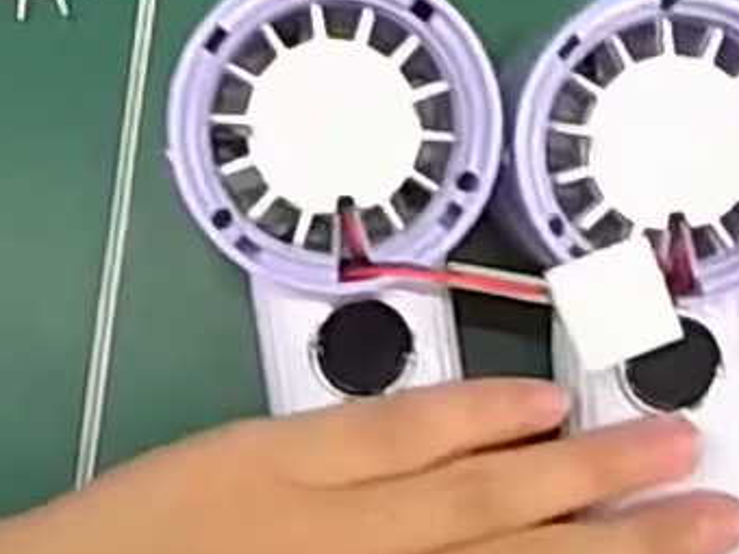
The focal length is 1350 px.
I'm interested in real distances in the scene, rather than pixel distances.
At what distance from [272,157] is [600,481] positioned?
0.298 feet

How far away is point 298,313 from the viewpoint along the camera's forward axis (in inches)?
10.88

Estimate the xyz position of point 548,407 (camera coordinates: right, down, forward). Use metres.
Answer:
(0.036, 0.027, 0.276)

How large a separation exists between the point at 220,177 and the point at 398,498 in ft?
0.236

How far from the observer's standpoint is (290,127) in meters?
0.263

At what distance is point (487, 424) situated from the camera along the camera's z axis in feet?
0.888

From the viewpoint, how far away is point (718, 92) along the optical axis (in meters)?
0.268

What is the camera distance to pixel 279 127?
0.263 m

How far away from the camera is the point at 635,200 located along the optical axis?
0.269 metres

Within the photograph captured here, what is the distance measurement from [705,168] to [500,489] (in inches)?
2.94

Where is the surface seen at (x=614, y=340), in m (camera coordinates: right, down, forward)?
(0.046, 0.012, 0.259)

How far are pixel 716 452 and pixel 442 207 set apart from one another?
78mm

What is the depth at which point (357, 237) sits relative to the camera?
266mm

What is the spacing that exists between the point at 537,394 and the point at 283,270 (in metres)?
0.058

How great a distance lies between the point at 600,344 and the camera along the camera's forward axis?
0.259m

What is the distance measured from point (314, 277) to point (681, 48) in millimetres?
85

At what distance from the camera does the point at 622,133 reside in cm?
26.8

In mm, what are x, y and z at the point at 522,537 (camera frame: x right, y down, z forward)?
(30, 51, 265)
